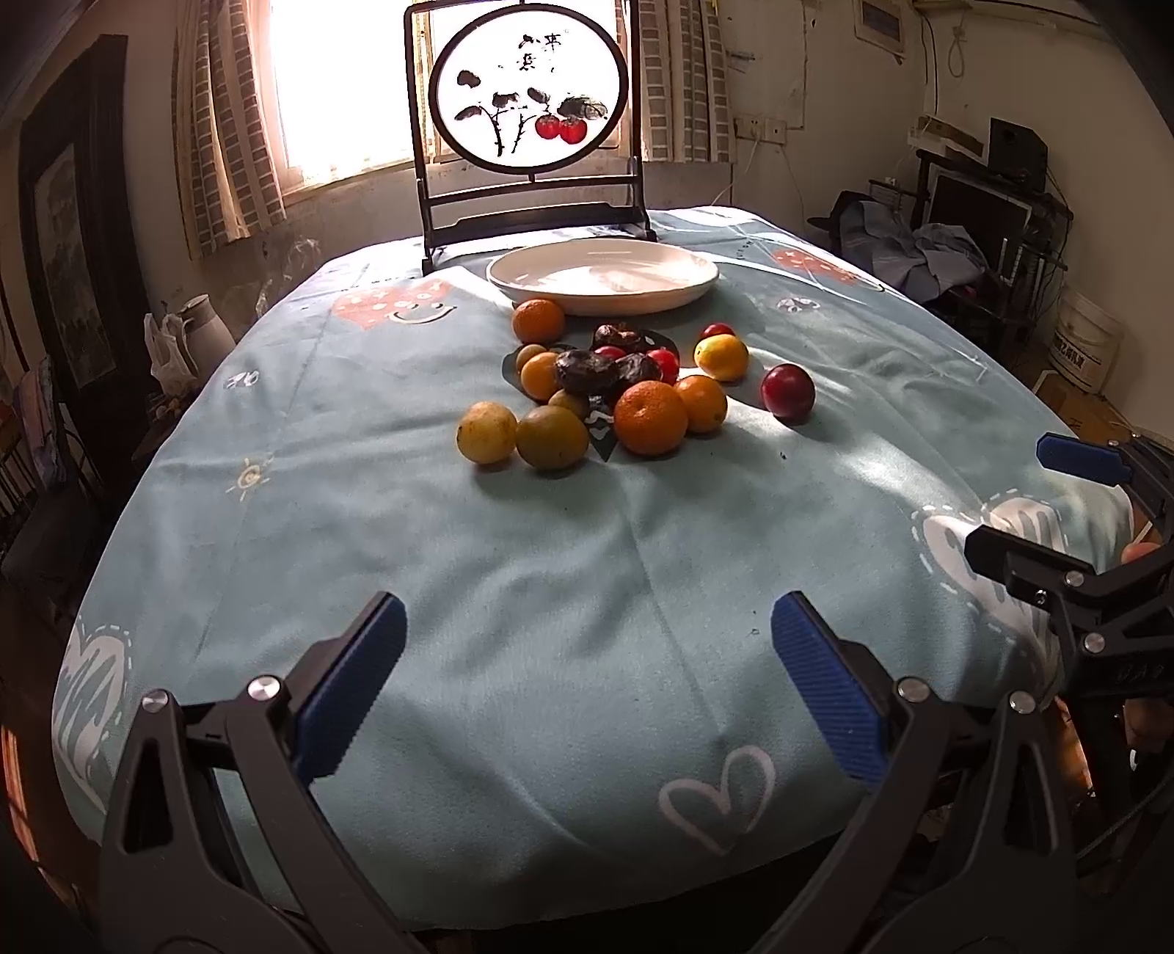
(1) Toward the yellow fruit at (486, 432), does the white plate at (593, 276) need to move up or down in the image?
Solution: down
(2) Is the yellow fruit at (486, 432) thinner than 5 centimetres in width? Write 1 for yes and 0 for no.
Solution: 1
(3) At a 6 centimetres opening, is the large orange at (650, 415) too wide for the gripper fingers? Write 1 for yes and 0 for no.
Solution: 0
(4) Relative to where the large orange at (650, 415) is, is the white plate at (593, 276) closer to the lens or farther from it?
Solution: farther
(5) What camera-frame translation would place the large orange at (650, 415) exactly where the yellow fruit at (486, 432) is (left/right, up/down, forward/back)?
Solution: left by 9.4 centimetres; down by 0.9 centimetres; forward by 0.4 centimetres
